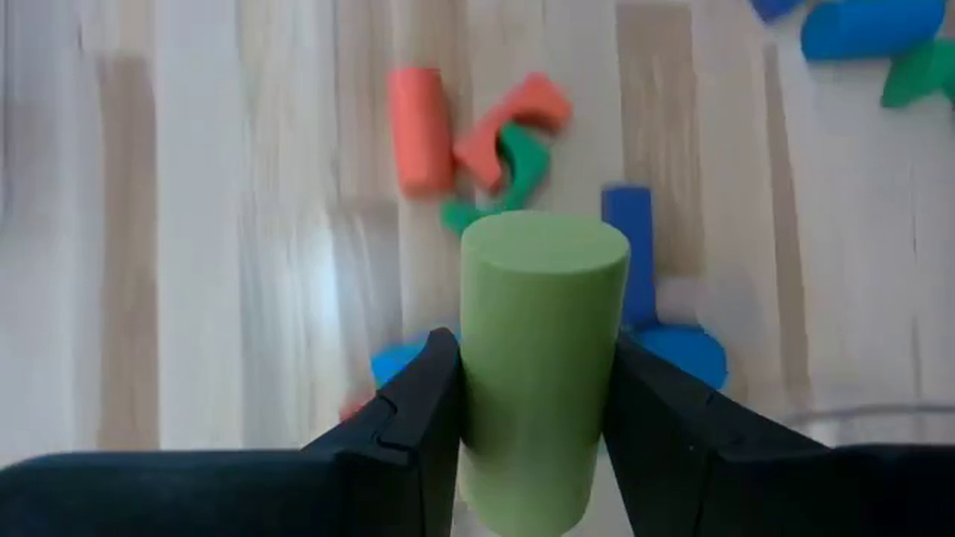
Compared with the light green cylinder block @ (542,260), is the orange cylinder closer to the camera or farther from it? farther
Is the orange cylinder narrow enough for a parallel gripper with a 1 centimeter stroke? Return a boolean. false
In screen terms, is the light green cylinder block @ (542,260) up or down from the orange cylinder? down
